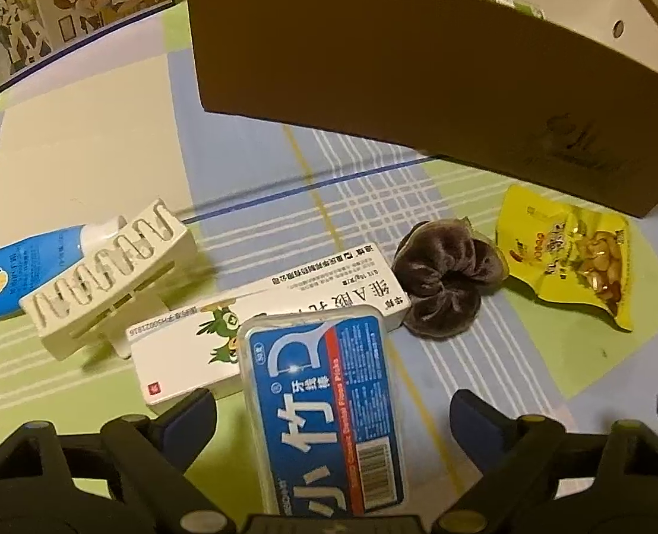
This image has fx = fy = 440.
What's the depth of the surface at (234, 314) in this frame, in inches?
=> The camera is 7.5 in from the surface at (234, 314).
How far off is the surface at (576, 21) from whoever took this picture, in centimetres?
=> It's roughly 37.2 cm from the lens.
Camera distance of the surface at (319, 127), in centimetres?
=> Looks like 28.5 cm.
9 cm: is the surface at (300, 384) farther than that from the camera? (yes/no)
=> Yes
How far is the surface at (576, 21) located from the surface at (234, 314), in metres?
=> They're about 0.461 m apart.
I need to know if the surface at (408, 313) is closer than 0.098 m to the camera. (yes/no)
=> No
